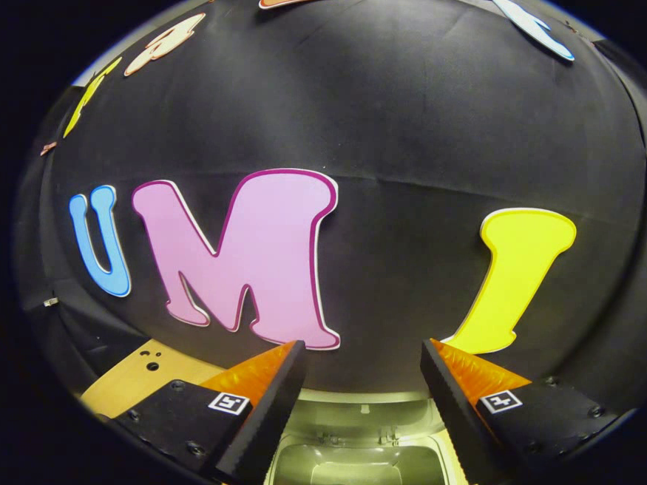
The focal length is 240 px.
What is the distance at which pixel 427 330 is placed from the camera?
29.9cm

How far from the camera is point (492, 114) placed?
175 mm

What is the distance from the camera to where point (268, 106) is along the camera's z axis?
8.88 inches

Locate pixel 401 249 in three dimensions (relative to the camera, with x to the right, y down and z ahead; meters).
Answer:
(0.088, 0.009, 0.257)

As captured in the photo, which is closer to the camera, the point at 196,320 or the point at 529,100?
the point at 529,100

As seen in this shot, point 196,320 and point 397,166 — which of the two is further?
point 196,320

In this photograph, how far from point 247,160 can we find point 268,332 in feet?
0.963

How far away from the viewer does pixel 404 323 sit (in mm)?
301

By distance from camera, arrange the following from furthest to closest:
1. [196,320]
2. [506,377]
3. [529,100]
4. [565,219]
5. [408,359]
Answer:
1. [196,320]
2. [408,359]
3. [565,219]
4. [529,100]
5. [506,377]

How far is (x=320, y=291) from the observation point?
0.302m

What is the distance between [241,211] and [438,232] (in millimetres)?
233

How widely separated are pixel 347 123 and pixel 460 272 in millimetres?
236

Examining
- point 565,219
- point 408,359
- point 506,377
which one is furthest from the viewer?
point 408,359

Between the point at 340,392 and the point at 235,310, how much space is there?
0.324m

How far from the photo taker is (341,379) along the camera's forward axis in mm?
400

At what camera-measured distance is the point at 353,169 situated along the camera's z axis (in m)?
0.234

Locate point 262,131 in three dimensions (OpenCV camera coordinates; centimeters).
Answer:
(-7.5, -14.2, 23.8)

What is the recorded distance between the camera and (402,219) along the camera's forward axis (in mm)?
243

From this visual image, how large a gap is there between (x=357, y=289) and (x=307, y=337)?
0.136 meters

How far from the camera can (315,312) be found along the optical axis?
319mm

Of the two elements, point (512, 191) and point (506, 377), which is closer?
point (506, 377)

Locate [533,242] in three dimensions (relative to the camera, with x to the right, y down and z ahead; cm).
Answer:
(25.5, -0.1, 20.7)

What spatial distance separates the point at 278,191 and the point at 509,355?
51.2 cm
